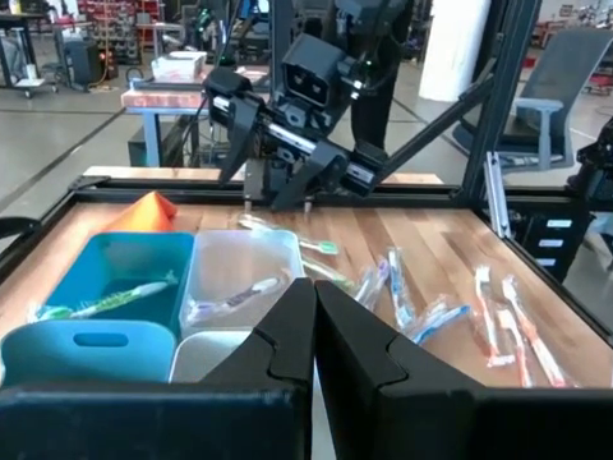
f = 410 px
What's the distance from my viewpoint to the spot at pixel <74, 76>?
About 198.3 inches.
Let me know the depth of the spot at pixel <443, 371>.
About 2.5 inches.
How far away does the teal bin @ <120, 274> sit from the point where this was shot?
About 20.6 inches.
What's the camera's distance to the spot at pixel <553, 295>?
About 22.4 inches.
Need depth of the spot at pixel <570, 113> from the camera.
About 86.4 inches.
